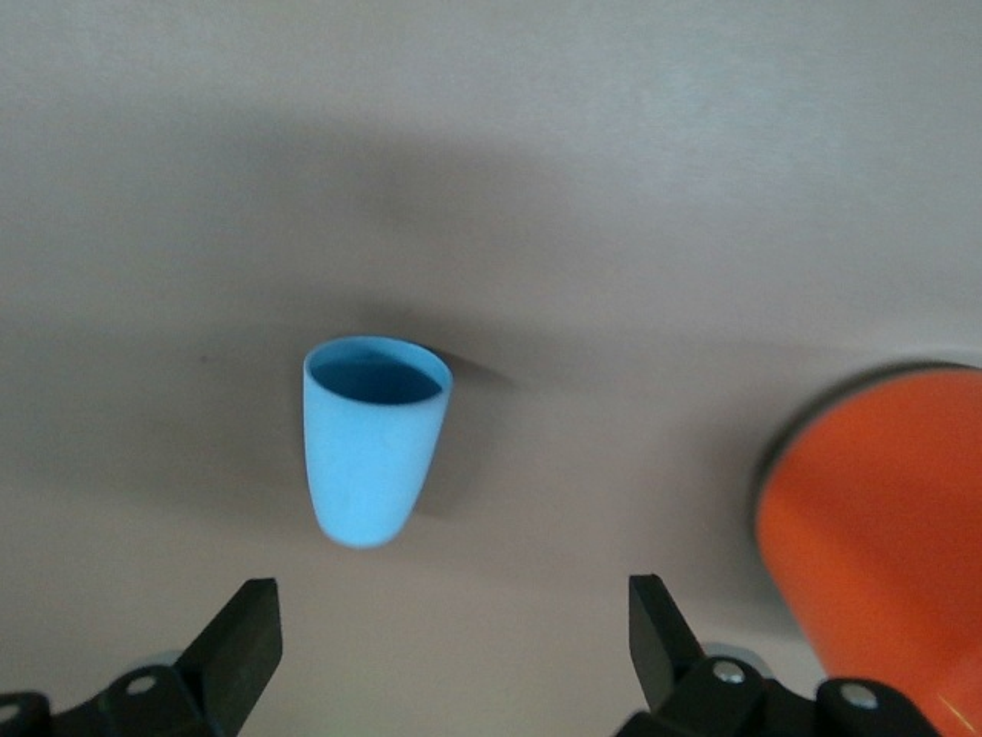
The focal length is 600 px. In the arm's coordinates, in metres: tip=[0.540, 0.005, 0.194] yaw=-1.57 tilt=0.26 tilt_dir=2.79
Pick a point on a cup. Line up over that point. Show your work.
Cup: pixel (370, 446)
Where the gripper would land: (503, 354)
Offset right in the picture: about -0.062 m
Offset up in the picture: about -0.027 m
Picture right, in the arm's axes = (cos(yaw), sin(yaw)) = (cos(-1.57), sin(-1.57)) = (0.001, -1.000)
Picture up, in the arm's axes = (-sin(yaw), cos(yaw)) = (1.000, 0.001)
Move = offset right * picture right + offset up * picture up = -0.062 * (0.001, -1.000) + (-0.027) * (1.000, 0.001) = (-0.027, 0.062) m
New position = tip + move = (0.540, 0.005) + (-0.027, 0.062) = (0.513, 0.067) m
Length of the move = sqrt((-0.027)^2 + 0.062^2) = 0.068 m
Already lined up (within 0.02 m)? 0.068 >= 0.02, so no
